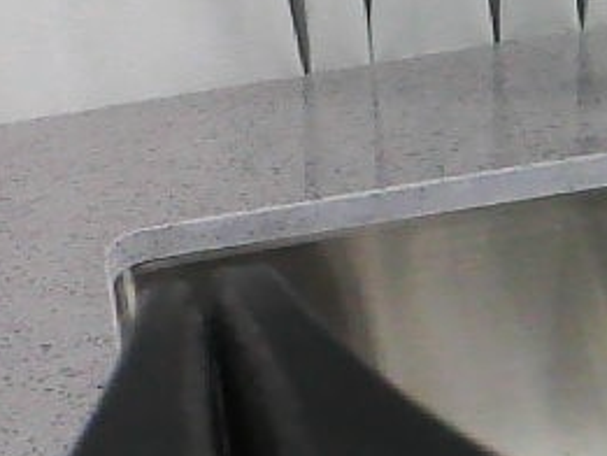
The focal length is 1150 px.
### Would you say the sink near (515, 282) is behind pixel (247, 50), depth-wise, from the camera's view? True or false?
False.

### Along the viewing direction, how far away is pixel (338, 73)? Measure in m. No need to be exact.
0.64 meters.

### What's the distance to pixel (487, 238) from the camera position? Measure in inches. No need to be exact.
Estimated at 19 inches.

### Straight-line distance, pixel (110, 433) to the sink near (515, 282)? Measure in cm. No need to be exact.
Just about 43 centimeters.

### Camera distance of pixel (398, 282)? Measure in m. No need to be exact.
Roughly 0.49 meters.

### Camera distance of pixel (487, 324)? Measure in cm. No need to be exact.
Somewhere near 50 centimeters.

